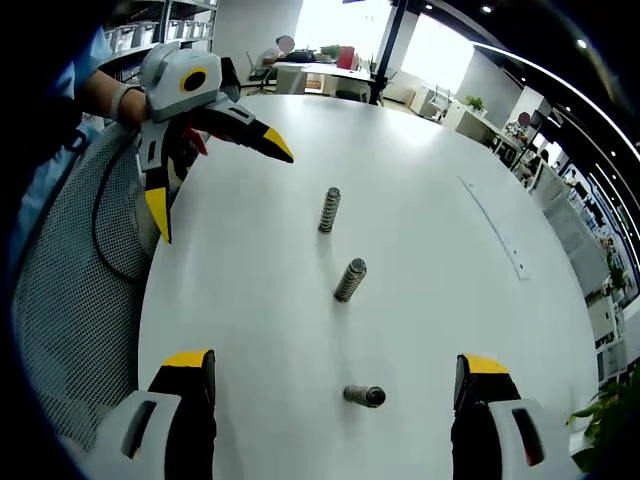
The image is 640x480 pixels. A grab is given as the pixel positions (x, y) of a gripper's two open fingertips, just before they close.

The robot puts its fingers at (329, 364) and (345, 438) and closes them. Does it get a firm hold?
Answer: No

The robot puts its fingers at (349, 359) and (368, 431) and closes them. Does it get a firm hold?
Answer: Yes

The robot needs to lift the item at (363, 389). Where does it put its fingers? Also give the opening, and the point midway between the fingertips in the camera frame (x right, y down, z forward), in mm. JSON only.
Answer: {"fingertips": [[346, 412], [377, 379]], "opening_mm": 36, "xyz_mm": [25, 105, 133]}

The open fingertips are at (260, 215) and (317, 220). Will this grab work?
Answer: No

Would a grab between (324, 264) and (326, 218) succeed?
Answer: No

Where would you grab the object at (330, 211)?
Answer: [[311, 211], [346, 212]]

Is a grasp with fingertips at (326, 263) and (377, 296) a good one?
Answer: Yes

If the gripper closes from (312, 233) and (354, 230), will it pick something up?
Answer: No

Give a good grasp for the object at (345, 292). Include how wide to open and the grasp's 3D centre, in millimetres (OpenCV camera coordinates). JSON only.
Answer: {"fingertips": [[331, 272], [367, 293]], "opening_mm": 37, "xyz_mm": [17, 24, 185]}

